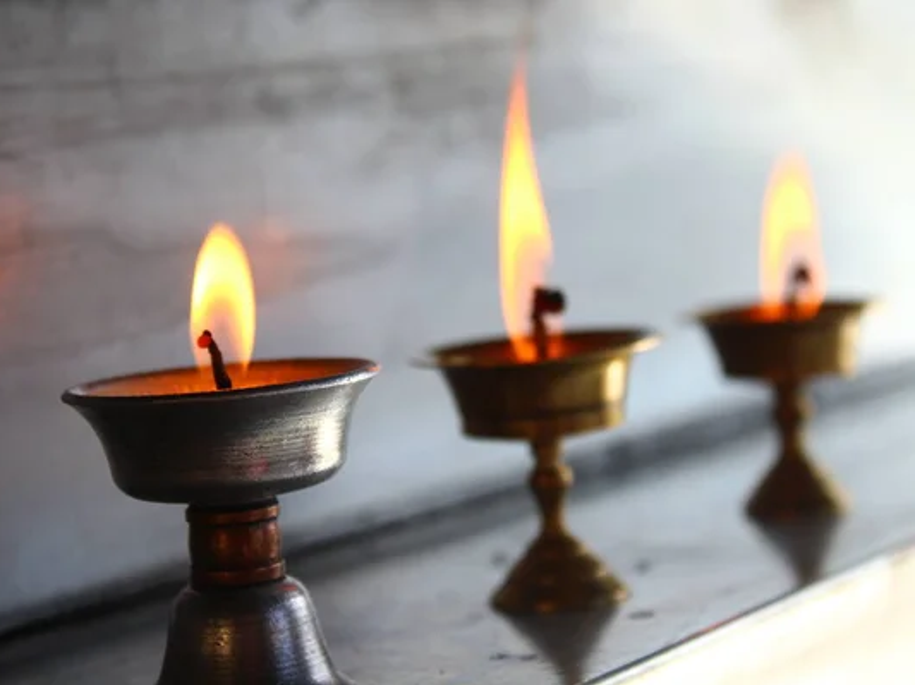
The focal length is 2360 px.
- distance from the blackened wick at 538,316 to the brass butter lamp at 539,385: 0.025 m
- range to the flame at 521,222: 0.555 m
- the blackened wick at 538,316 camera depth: 0.529 m
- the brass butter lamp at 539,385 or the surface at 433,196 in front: The brass butter lamp at 539,385
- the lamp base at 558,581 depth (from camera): 0.523 m
